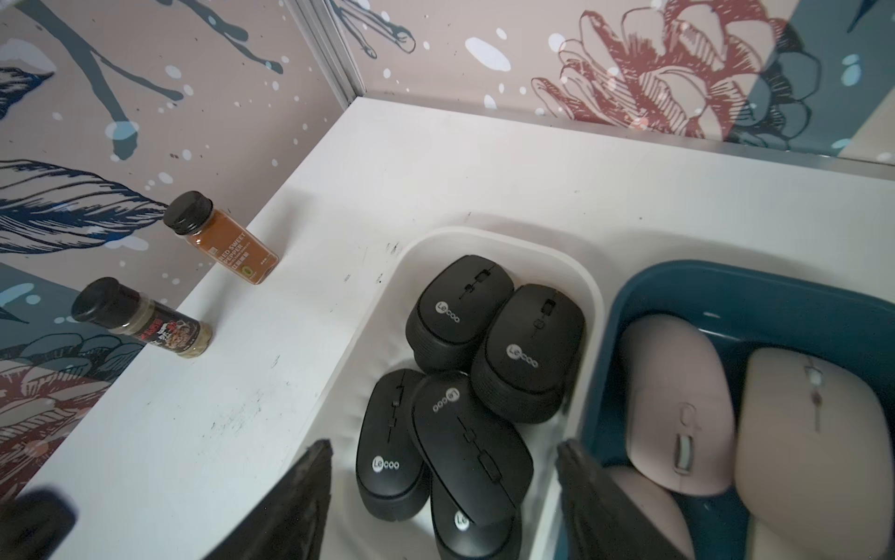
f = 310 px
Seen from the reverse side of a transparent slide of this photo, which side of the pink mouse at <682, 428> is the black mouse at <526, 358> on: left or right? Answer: Right
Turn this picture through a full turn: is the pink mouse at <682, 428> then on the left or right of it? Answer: Right
